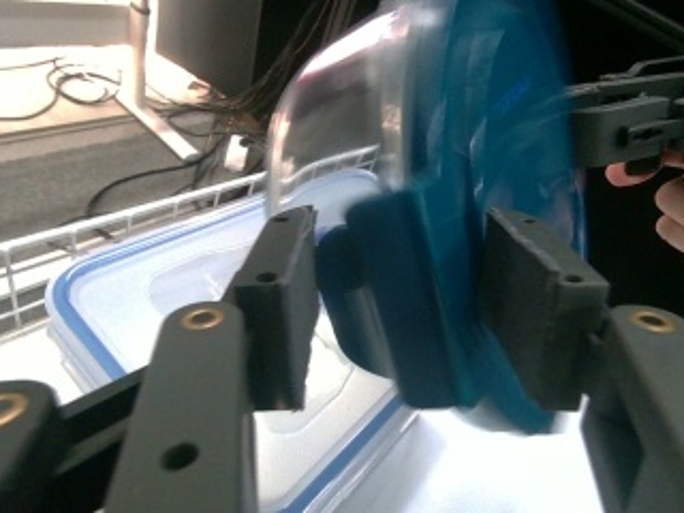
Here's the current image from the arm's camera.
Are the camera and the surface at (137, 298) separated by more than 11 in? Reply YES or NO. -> NO.
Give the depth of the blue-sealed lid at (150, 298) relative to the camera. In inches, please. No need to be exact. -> I'd estimate 7 in.
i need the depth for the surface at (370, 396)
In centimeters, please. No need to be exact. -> It's 17 cm away.
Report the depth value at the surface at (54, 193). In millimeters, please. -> Close to 1450 mm.
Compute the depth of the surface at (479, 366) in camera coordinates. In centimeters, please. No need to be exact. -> Approximately 12 cm.
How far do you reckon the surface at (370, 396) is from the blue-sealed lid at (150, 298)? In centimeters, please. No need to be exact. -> I'd say 9 cm.
